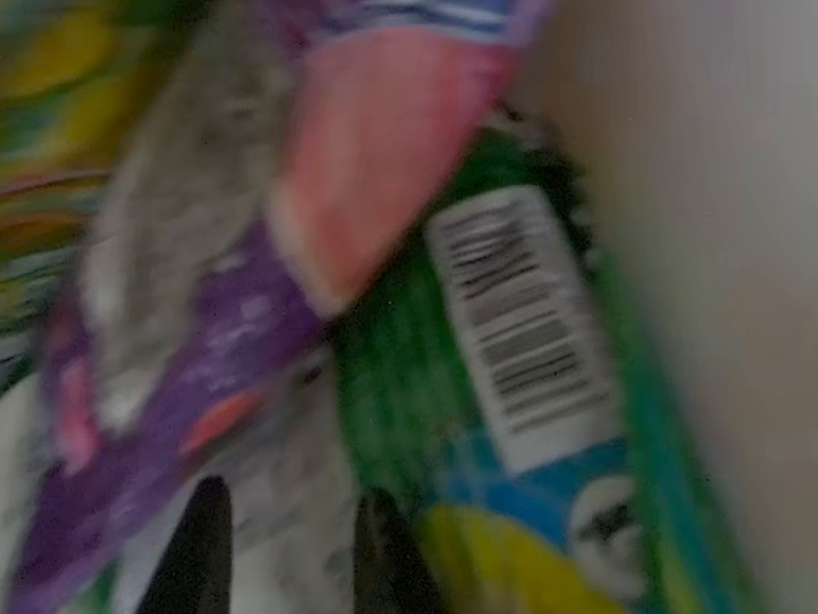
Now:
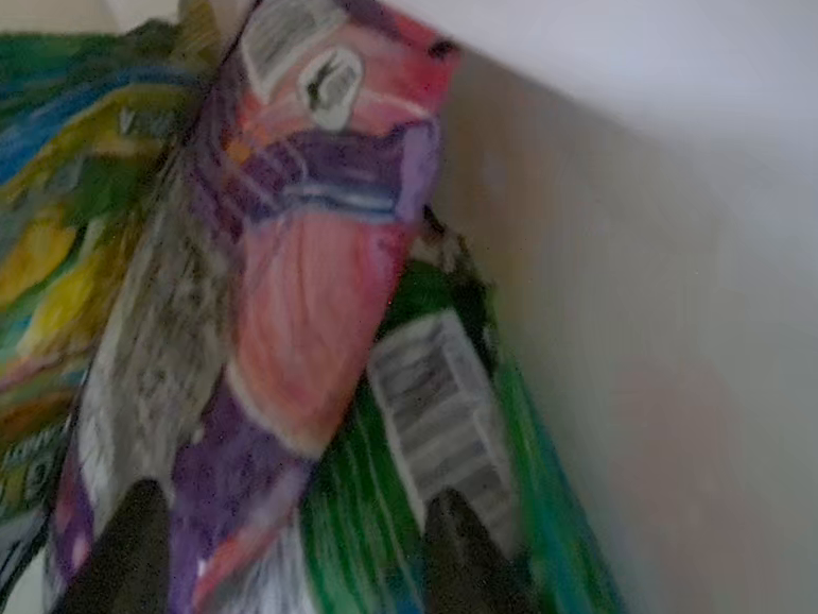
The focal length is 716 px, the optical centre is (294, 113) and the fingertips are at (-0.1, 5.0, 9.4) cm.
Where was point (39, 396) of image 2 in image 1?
[47, 213]
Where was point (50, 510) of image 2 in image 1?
[42, 335]
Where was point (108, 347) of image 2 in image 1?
[131, 171]
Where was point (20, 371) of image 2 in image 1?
[33, 178]
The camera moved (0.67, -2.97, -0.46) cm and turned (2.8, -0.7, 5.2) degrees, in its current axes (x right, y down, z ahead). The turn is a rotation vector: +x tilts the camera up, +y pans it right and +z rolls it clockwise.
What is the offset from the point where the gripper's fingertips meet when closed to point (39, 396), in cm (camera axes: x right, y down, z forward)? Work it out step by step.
Match in image 1: (47, 213)
Lens distortion: small, but non-square pixels can throw off triangulation
Depth by eye ≈ 14.1 cm
Right of the camera ≈ -5.0 cm
Down from the camera ≈ 5.2 cm
From the fingertips = (right, down, depth) − fingertips = (-5.0, 5.2, 14.1) − (-0.1, 5.0, 9.4) = (-4.9, 0.2, 4.7) cm
Between the fingers? no
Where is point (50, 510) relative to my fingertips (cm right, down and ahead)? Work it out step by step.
Match in image 1: (42, 335)
Lens distortion: small, but non-square pixels can throw off triangulation
Depth by eye ≈ 15.0 cm
Right of the camera ≈ -5.1 cm
Down from the camera ≈ 7.8 cm
From the fingertips = (right, down, depth) − fingertips = (-5.1, 7.8, 15.0) − (-0.1, 5.0, 9.4) = (-5.0, 2.8, 5.6) cm
Between the fingers? no
